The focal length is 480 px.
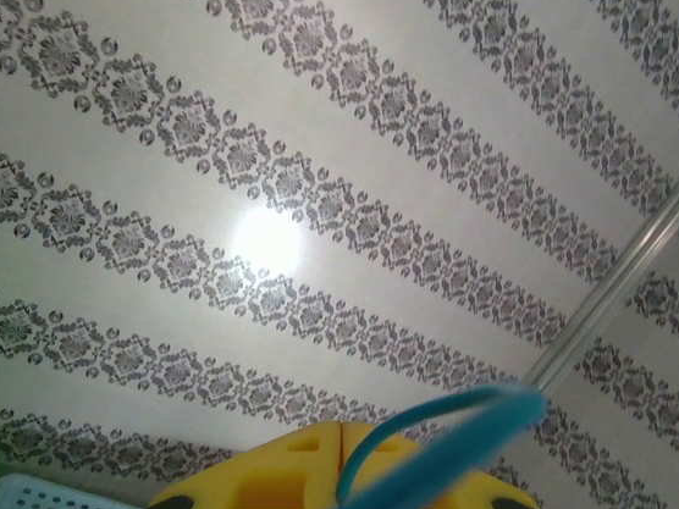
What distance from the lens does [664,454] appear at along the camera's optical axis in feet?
2.162

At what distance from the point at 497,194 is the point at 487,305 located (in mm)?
179

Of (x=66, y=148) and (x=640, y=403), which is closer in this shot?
(x=66, y=148)

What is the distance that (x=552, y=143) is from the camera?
2.126 ft

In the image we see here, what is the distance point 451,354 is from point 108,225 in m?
0.521

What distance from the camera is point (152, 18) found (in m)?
0.423

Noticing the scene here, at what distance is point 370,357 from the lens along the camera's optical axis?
27.03 inches

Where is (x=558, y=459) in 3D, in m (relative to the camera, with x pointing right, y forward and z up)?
(0.357, 0.767, -0.334)

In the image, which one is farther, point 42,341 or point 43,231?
point 42,341

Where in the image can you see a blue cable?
(443, 454)

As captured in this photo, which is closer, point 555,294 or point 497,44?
point 497,44

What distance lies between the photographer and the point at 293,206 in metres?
0.547

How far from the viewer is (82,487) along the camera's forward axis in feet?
1.939

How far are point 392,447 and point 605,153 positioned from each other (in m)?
0.736

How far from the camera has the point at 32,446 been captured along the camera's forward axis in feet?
1.783

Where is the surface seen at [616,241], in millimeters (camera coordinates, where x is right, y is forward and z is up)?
(448, 775, 22)

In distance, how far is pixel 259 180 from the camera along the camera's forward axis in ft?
1.703

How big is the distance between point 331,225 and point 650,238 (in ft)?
1.783
